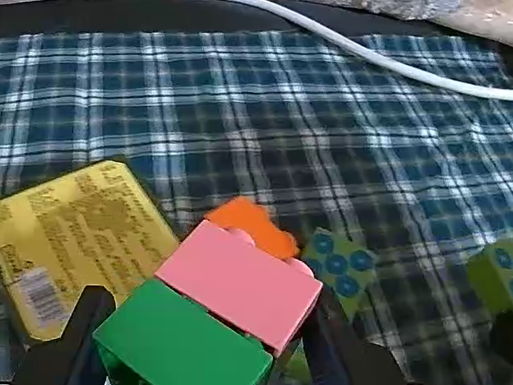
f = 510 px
Query: In pixel coordinates, is x of the green block at (170, 357) minus x of the pink block at (252, 290) positive or negative?
Result: negative
Query: Drag the green block at (170, 357) horizontally toward the nearest side edge of the frame. Which of its sides is at the front, right or left?
Result: left
